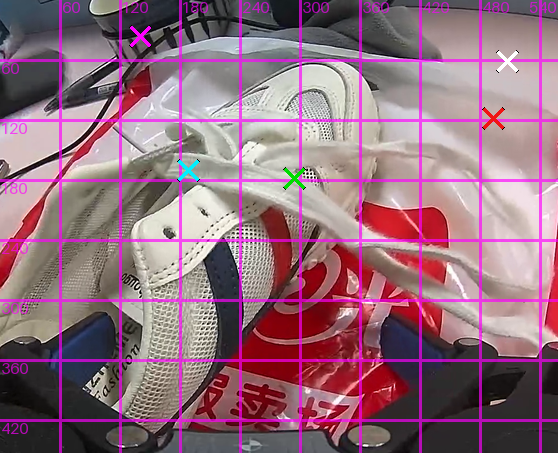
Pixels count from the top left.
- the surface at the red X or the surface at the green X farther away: the surface at the red X
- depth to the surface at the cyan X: 12.3 cm
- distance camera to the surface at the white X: 24.7 cm
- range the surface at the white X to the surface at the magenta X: 27.2 cm
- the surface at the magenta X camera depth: 27.3 cm
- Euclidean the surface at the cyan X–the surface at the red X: 16.6 cm
